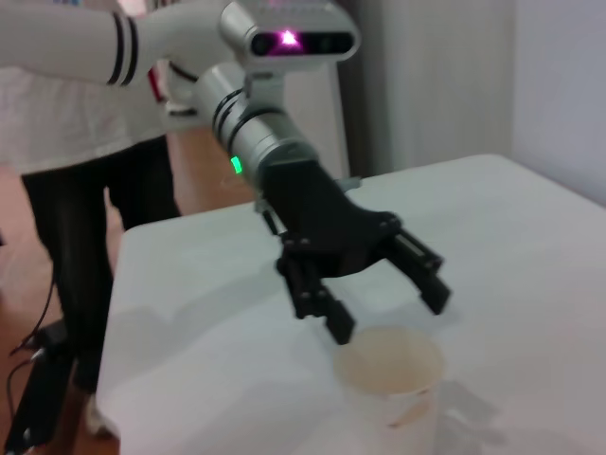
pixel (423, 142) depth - 1542 millimeters.
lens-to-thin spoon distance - Not in frame.
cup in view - YES.
